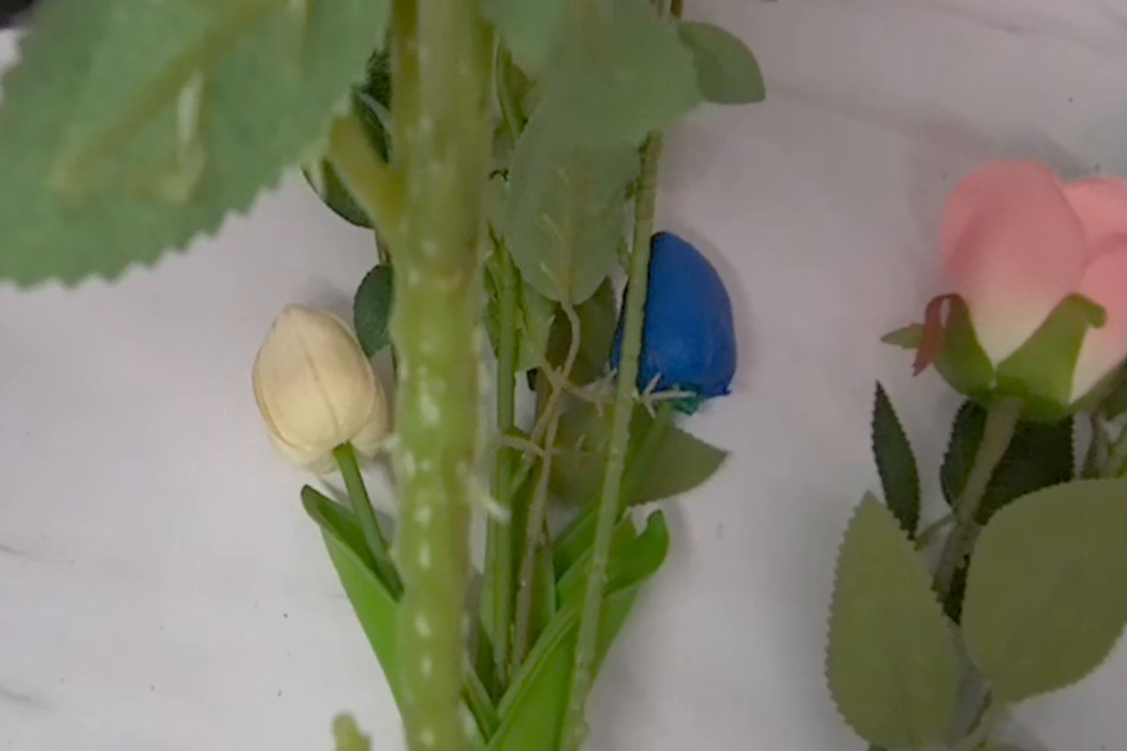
For a person facing the camera, which one is on their left, the bloom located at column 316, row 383 or the pink rose located at column 1074, row 275?
the pink rose
If the camera image were flipped horizontally, on which side of the pink rose located at column 1074, row 275 would the bloom appear, left or right?
right
